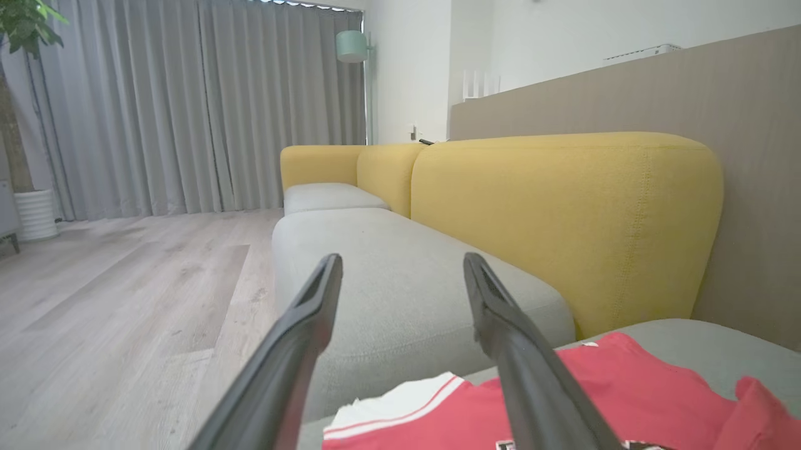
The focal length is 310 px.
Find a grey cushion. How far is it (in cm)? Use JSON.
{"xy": [402, 339], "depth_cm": 49.6}
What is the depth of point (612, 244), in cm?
60.8
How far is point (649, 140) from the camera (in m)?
0.59
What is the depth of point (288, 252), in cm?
91.6
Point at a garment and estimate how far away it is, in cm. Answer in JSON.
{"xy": [660, 407], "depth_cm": 29.7}
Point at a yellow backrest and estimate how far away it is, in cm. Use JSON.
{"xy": [591, 207], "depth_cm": 64.0}
